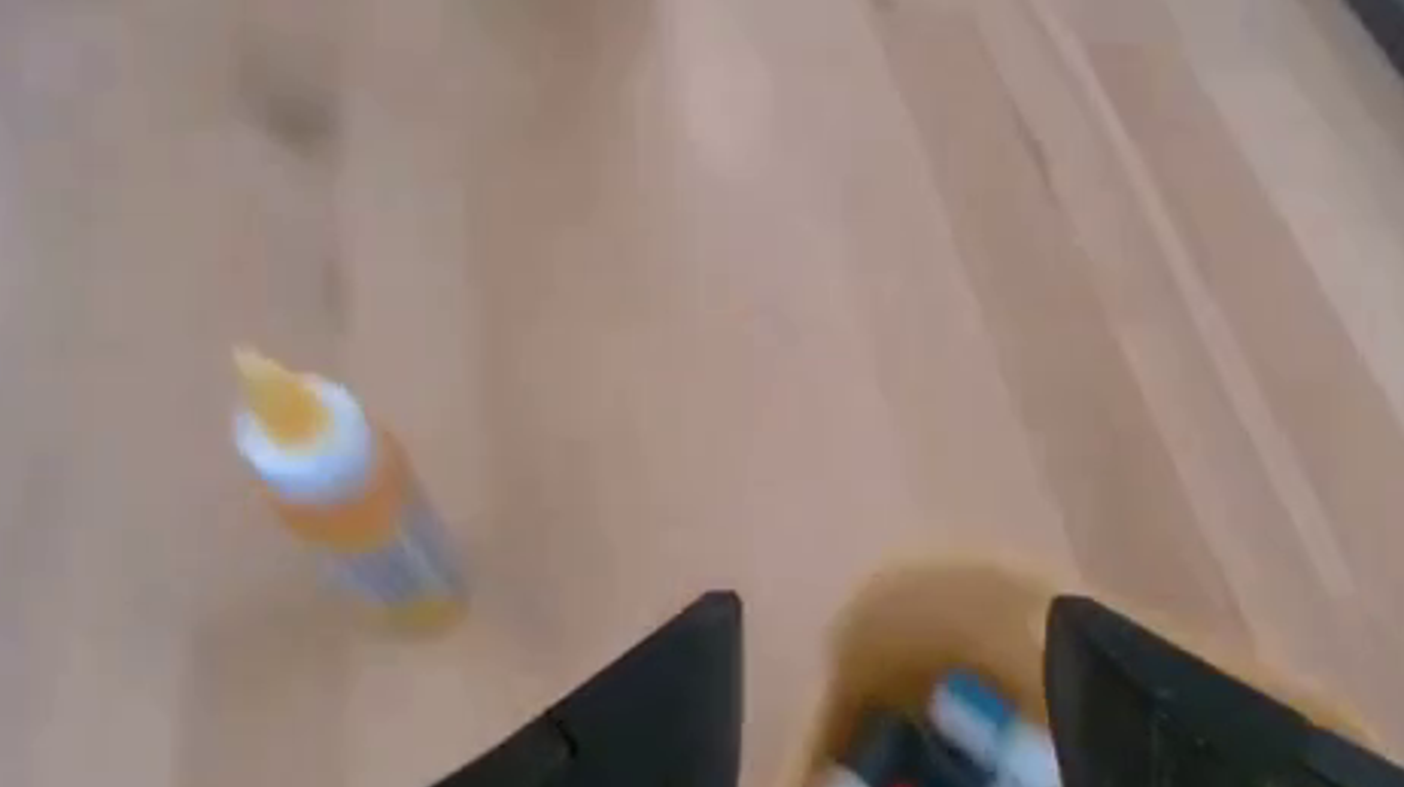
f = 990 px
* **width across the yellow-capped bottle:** 3.3cm
